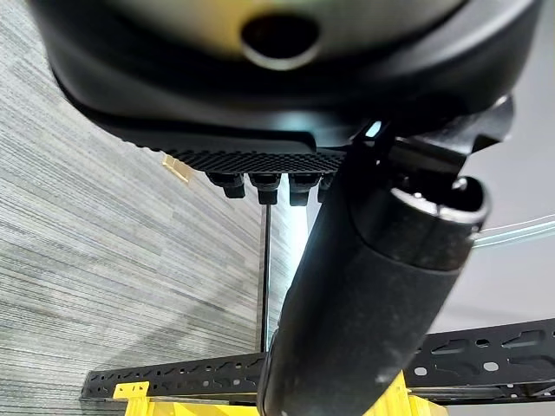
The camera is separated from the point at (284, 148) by 0.067m.
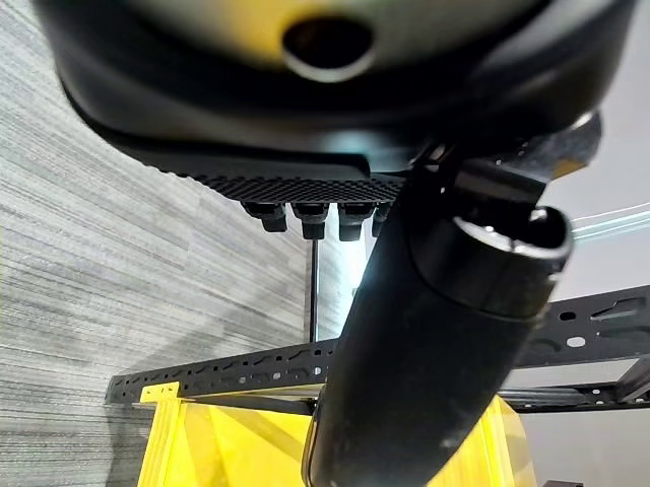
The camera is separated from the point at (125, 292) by 0.594m.
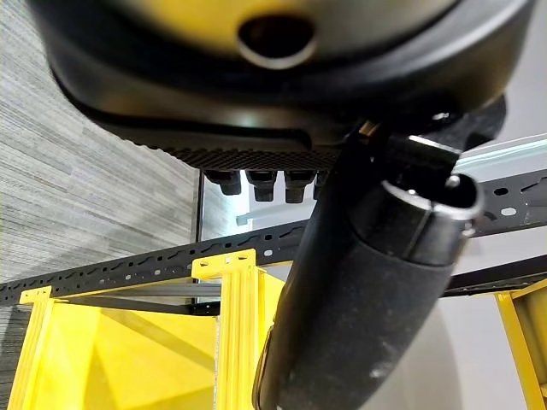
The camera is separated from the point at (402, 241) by 0.063m.
